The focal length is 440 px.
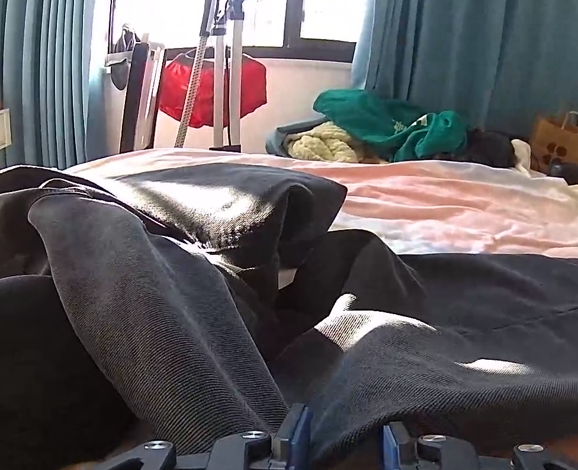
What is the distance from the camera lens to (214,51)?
1.319 metres

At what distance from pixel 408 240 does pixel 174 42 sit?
1.791 m

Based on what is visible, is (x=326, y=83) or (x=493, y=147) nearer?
(x=493, y=147)

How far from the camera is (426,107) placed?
5.981 feet

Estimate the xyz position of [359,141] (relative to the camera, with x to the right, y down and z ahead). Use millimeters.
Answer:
(255, -357, 1626)

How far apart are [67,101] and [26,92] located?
0.219 meters

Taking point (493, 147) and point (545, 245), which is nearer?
point (545, 245)

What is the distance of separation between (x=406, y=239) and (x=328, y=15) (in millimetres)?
1671

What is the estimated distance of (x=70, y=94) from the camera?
5.381ft

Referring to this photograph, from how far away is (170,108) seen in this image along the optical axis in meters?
1.411

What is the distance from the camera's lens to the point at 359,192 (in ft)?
2.164

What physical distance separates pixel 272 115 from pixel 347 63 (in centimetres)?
40.5

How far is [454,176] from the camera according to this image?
0.748 meters

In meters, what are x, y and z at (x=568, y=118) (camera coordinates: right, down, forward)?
(1.186, -0.570, 1.613)

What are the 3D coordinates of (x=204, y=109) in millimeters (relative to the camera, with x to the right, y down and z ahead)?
(-285, -421, 1409)

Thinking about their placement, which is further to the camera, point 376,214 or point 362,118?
point 362,118

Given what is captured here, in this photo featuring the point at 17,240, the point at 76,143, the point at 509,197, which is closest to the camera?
the point at 17,240

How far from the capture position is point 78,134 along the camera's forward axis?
1687 mm

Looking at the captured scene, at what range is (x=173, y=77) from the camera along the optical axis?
137.0 centimetres

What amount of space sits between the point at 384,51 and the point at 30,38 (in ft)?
4.946

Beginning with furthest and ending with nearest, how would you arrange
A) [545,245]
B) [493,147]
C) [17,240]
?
[493,147]
[545,245]
[17,240]

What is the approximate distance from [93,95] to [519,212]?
166.4 cm

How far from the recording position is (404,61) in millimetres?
1736
